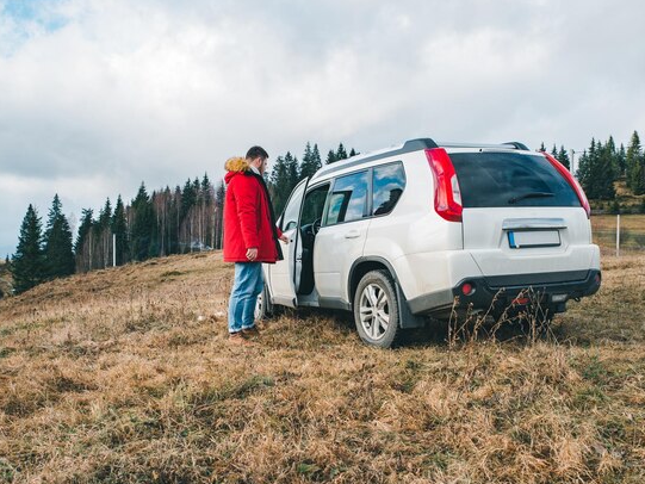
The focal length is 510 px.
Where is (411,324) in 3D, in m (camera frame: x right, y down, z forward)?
(0.80, 0.74, 4.58)

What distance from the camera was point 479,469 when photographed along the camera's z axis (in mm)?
2499

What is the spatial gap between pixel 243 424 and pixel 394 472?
3.33ft

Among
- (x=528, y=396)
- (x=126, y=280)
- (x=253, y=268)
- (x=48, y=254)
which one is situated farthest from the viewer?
(x=48, y=254)

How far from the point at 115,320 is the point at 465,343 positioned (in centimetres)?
548

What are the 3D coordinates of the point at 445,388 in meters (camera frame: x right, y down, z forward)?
(0.84, 1.00, 3.50)

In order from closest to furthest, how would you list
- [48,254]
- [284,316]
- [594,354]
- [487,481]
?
[487,481] → [594,354] → [284,316] → [48,254]

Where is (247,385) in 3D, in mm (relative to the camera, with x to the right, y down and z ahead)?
(-552, 1055, 3725)

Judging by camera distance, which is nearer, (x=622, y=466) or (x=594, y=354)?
(x=622, y=466)

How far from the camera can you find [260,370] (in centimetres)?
423

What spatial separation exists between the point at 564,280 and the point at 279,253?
293cm

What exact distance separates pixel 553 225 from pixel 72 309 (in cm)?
1043

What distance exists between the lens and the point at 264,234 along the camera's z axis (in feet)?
18.5

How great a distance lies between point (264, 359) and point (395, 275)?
56.6 inches

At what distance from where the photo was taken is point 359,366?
13.8ft

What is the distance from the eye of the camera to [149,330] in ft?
22.3

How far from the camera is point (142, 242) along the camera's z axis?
7578 cm

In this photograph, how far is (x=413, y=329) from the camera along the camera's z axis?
521 centimetres

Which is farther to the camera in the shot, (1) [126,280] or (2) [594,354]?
(1) [126,280]

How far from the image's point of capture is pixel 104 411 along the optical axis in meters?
3.29

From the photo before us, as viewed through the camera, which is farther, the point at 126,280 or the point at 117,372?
the point at 126,280

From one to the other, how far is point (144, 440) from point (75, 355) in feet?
10.1

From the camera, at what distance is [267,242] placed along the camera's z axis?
5661 mm
